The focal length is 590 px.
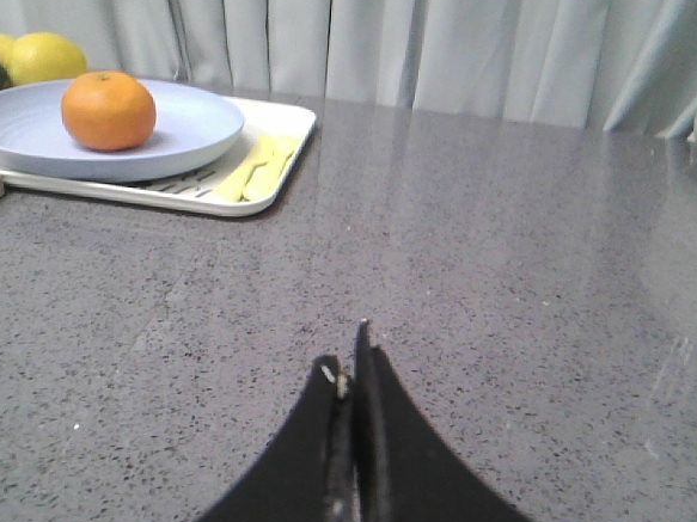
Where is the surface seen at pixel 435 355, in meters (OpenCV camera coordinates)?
(0.046, 0.050, 0.316)

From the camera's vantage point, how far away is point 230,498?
70 millimetres

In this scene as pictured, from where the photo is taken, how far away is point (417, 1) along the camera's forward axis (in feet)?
2.23

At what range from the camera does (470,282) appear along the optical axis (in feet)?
1.26

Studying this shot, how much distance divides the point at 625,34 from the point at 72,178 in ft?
1.98

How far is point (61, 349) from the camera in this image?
0.29 meters

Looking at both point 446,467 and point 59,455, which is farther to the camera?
point 59,455

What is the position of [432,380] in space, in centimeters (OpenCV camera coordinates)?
(4.2, 6.0, 29.8)

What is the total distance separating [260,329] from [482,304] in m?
0.14

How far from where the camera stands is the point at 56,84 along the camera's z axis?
55.9cm

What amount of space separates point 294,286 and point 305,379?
0.271 feet

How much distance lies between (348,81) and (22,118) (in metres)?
0.38

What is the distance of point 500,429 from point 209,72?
62.3 cm

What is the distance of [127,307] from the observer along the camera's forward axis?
0.33 meters

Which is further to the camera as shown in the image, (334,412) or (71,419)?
(71,419)

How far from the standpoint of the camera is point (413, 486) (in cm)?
7.1

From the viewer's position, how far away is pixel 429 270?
39.3 centimetres

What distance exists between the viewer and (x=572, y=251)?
438 millimetres

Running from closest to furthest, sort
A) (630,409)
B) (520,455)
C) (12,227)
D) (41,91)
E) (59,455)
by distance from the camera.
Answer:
(59,455) < (520,455) < (630,409) < (12,227) < (41,91)

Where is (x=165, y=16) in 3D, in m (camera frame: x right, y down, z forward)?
(-0.221, -0.295, 0.700)

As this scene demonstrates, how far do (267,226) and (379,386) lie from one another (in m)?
0.34

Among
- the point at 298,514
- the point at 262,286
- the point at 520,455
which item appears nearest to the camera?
the point at 298,514

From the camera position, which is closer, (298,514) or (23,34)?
(298,514)
